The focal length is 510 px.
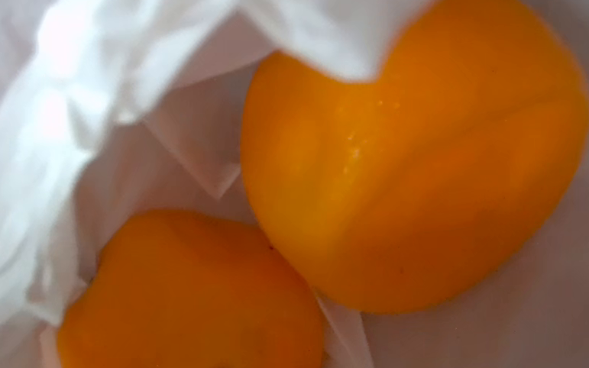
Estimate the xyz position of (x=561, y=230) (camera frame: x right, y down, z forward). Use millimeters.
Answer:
(62, 10, 147)

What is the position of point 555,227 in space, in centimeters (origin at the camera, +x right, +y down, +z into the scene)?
(6.1, 1.0, 14.8)

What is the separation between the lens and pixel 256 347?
143 millimetres

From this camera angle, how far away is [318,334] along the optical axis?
6.26 inches

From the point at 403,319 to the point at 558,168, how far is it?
0.054 meters

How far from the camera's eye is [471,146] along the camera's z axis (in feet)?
0.400

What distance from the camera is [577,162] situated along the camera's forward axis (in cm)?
14.0

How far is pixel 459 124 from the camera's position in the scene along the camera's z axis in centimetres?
12.0

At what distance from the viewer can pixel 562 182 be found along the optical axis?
13.8 centimetres

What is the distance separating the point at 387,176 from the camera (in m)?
0.120

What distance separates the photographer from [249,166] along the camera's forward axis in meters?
0.135

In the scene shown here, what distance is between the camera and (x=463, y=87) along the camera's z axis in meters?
0.119

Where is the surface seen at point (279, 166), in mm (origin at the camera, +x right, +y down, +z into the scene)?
(-5, -4, 128)
